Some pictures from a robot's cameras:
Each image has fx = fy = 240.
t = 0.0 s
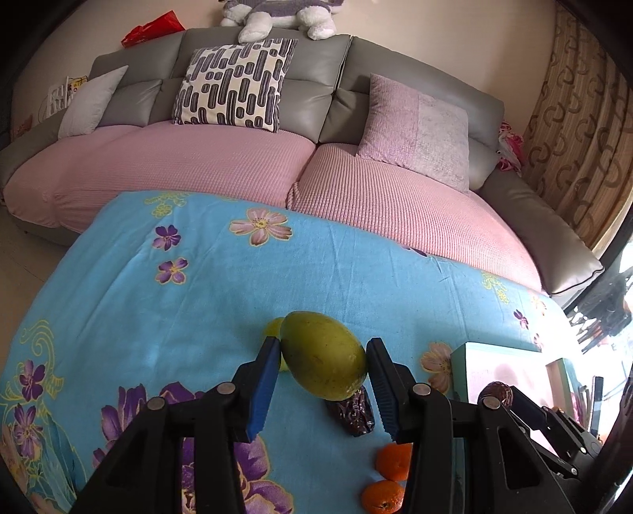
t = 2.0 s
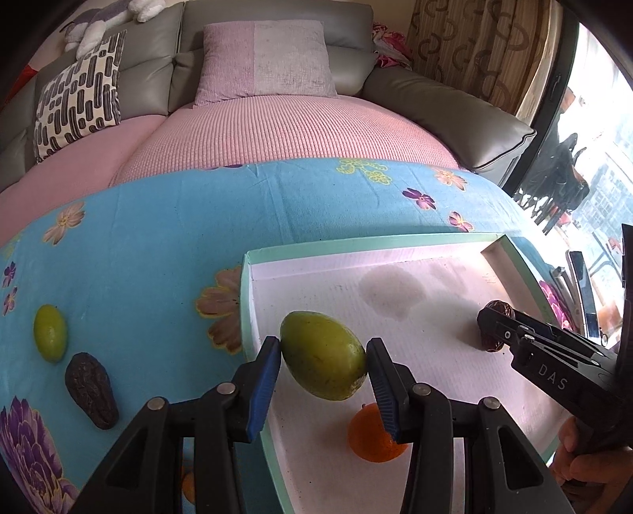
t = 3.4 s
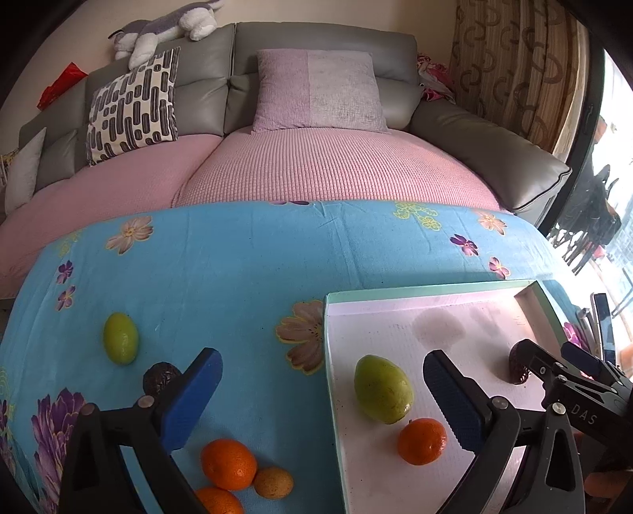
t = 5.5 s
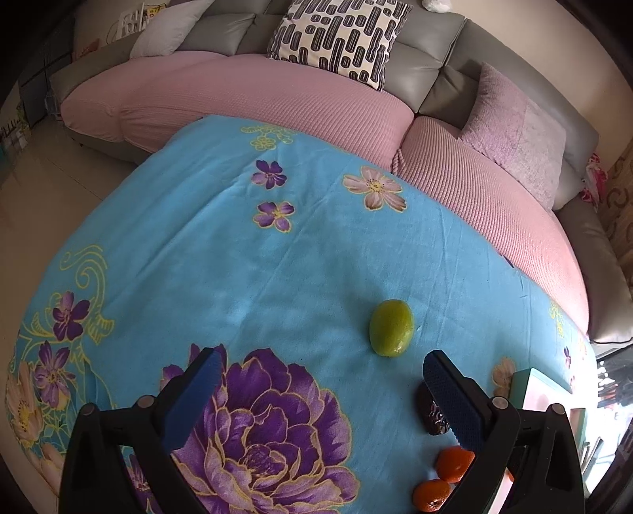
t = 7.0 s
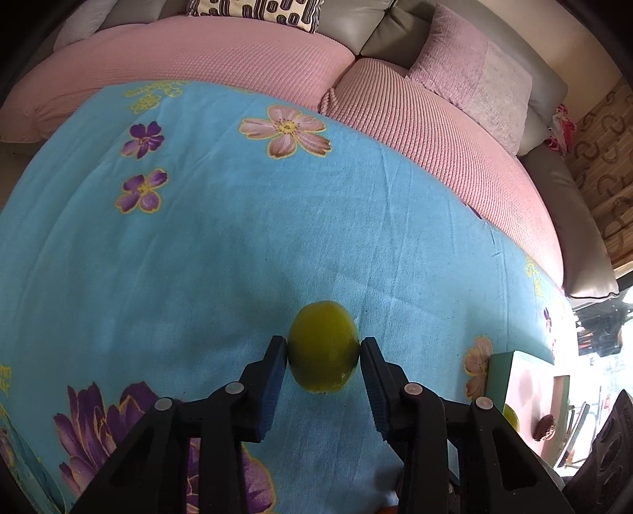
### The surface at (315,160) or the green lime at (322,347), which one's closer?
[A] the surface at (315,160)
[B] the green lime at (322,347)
B

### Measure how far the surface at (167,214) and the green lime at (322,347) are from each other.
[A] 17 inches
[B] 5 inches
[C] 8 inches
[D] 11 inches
B

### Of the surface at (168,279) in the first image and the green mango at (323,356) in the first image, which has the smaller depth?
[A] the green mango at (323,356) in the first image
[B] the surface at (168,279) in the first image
A

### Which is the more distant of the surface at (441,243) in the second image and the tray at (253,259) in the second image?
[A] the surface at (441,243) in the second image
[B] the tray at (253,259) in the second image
A

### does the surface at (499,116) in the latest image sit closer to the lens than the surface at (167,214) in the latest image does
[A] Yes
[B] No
B

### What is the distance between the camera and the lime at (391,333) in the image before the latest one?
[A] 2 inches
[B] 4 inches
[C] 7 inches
C

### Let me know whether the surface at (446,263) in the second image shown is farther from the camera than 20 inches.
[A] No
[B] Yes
A

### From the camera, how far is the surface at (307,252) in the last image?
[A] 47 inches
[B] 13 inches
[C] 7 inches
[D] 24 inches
C

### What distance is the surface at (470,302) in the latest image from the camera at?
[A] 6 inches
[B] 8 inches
B

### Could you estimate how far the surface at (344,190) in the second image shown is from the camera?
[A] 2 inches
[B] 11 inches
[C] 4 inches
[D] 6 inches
B

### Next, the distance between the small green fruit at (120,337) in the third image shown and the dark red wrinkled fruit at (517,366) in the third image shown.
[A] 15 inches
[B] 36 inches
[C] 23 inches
A

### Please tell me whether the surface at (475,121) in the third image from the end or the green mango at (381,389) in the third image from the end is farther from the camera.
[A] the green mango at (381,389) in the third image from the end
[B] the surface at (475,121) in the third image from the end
B

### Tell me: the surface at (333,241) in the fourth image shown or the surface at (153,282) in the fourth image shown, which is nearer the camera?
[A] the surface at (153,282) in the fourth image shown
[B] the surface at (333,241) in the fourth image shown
A

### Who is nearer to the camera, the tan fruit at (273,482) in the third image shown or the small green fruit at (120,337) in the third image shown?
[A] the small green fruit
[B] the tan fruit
B

